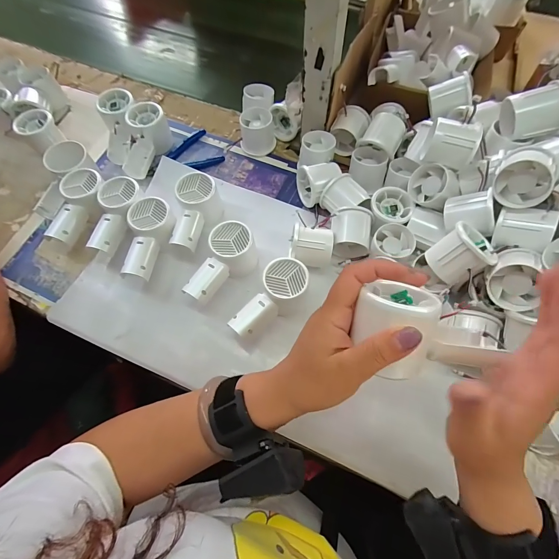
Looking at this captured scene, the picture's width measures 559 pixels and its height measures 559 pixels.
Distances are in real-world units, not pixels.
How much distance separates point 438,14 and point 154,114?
1.613ft

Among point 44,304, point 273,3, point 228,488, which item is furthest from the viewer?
point 273,3

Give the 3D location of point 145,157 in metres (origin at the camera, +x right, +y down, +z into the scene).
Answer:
(-0.210, -0.190, 0.499)

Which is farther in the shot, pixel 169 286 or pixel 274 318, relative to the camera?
pixel 169 286

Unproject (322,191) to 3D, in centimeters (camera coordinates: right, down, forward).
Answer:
(5.9, -12.1, 44.1)

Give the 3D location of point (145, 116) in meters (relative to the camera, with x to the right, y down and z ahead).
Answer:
(-0.209, -0.256, 0.500)

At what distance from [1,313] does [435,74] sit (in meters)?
0.685

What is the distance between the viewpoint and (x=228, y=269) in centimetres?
41.5

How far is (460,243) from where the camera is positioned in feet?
1.104

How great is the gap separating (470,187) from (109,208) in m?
0.468

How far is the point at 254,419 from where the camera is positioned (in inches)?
9.80

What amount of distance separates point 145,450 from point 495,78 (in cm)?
83.8

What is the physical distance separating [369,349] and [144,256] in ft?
1.035

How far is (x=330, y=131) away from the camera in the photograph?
49.2 cm

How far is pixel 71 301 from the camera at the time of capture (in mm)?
423

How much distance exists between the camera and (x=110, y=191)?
17.63 inches

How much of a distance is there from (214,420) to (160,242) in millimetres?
260

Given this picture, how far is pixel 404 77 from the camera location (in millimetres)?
517

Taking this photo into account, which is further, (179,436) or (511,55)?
(511,55)

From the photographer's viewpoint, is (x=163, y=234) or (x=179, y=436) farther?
(x=163, y=234)

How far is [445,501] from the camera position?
26.8 centimetres

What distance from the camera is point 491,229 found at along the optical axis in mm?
356

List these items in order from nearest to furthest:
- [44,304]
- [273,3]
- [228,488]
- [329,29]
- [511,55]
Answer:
[228,488] → [329,29] → [44,304] → [511,55] → [273,3]
